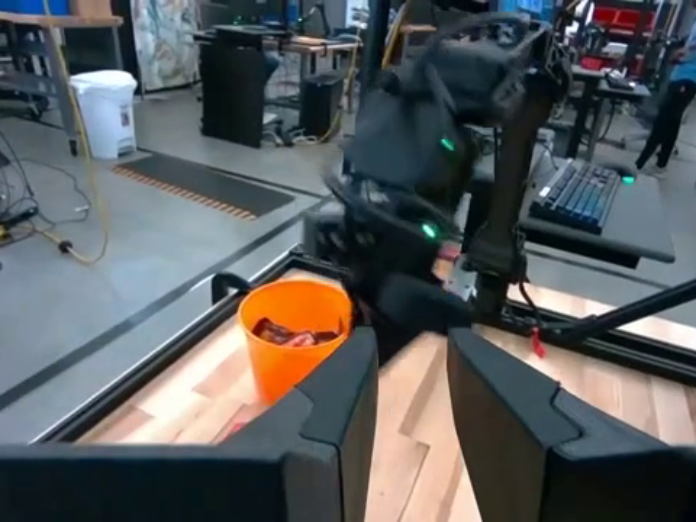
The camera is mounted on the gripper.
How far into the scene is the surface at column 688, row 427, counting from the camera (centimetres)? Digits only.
59.6

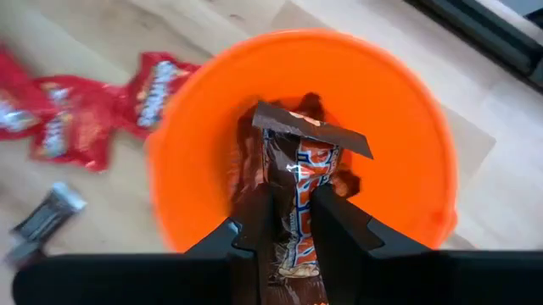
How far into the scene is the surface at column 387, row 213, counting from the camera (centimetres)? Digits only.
17.5

